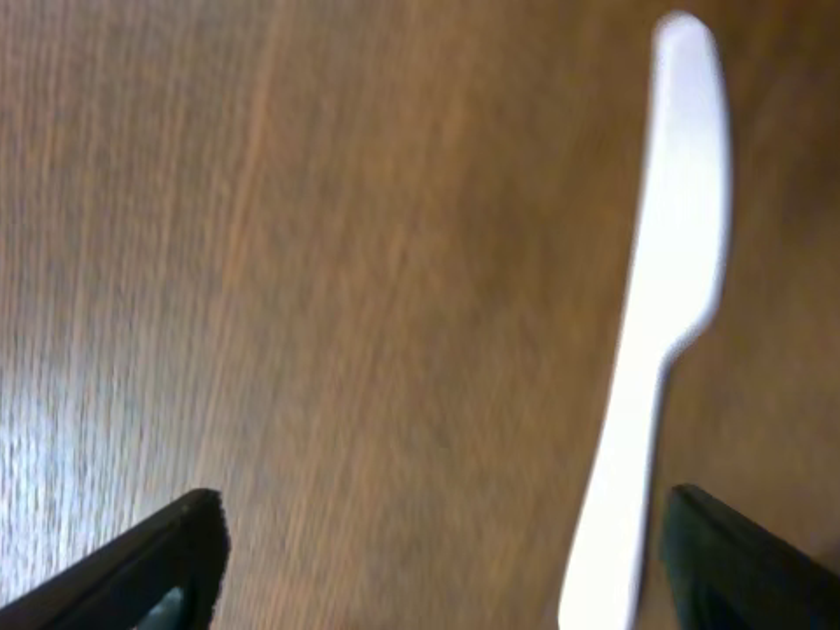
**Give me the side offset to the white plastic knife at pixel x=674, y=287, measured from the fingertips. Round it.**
Just about 6 cm right.

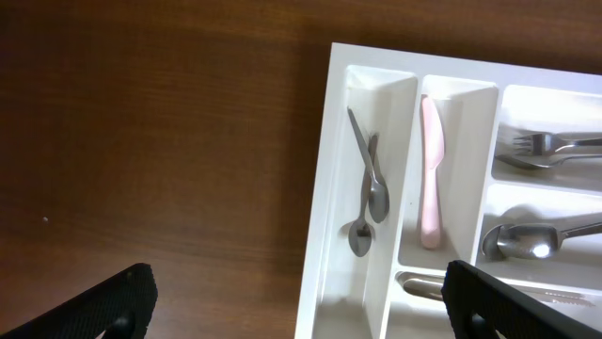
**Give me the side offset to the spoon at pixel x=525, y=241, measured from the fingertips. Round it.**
Just about 26 cm right.

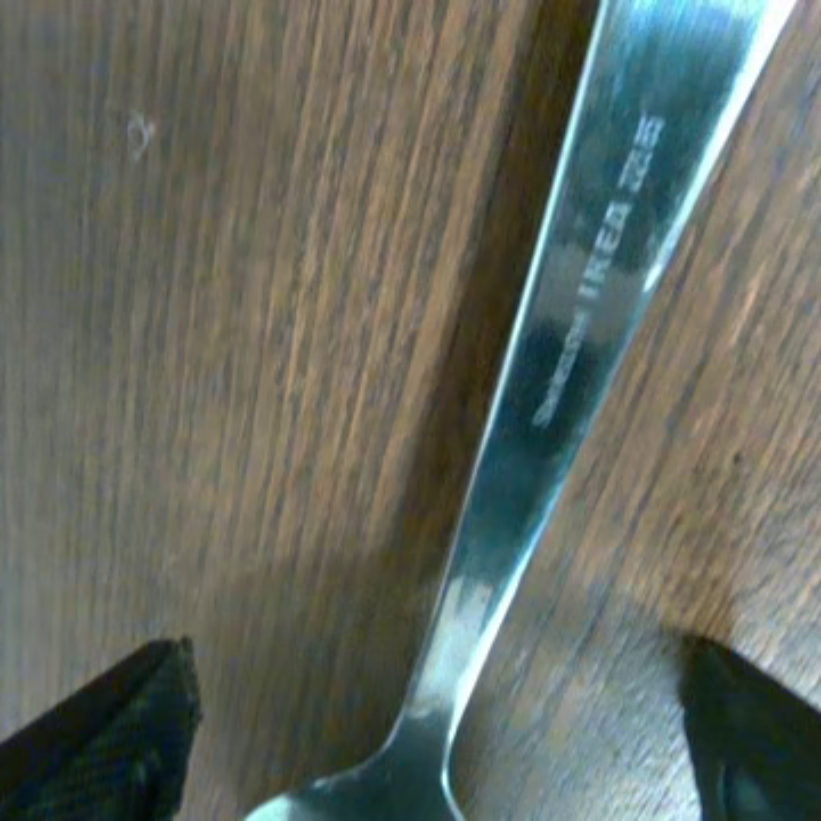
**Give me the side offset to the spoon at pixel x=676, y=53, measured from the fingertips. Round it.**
Just about 2 cm right.

